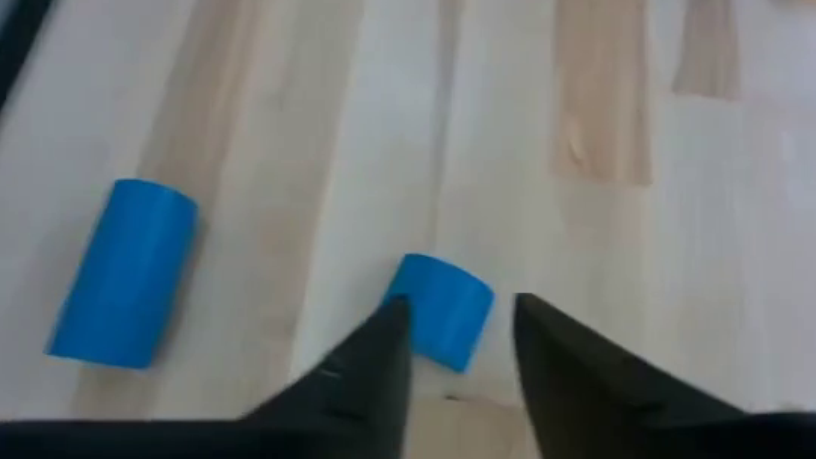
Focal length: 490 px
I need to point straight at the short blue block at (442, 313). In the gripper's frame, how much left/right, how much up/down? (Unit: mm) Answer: You'd move 5 millimeters to the left and 28 millimeters down.
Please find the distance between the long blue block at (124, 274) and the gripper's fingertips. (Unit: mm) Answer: Roughly 120 millimeters.
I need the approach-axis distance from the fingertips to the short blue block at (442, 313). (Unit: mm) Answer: Around 52 millimeters to go.
